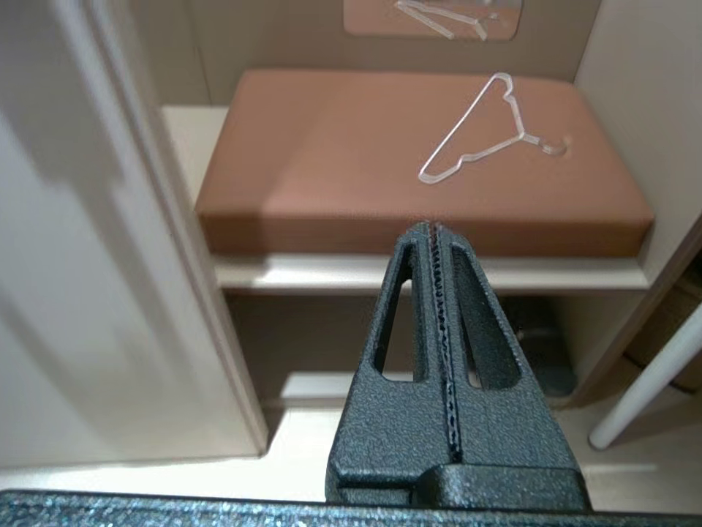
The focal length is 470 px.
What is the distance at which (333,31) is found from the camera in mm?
909

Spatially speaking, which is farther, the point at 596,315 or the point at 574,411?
the point at 574,411

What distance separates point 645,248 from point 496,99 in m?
0.39

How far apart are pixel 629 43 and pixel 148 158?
767 millimetres

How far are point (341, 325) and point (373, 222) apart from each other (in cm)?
44.5

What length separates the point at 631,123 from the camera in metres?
0.75

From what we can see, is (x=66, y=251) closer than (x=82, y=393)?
Yes

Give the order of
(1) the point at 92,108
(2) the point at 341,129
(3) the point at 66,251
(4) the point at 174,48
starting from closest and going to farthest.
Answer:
(1) the point at 92,108 < (3) the point at 66,251 < (2) the point at 341,129 < (4) the point at 174,48

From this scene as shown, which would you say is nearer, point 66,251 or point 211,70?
point 66,251

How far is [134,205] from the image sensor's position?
47.6 centimetres

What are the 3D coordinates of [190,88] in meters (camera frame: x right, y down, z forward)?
(-0.336, -0.365, 1.010)

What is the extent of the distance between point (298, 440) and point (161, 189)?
26.10 inches

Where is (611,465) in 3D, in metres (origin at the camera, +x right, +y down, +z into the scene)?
(0.530, 0.413, 0.921)

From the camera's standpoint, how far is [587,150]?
0.77 m

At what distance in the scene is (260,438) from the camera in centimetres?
90.0

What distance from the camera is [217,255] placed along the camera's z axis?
73.4cm

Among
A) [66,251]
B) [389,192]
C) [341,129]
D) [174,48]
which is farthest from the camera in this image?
[174,48]

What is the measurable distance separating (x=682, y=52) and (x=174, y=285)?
0.74 m

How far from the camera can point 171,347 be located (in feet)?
2.15

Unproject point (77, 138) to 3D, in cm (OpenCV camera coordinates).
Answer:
(-23.5, -10.7, 42.1)

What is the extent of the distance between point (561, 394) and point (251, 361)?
2.130ft

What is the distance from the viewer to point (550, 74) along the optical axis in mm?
959

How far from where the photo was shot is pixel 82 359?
0.67 metres
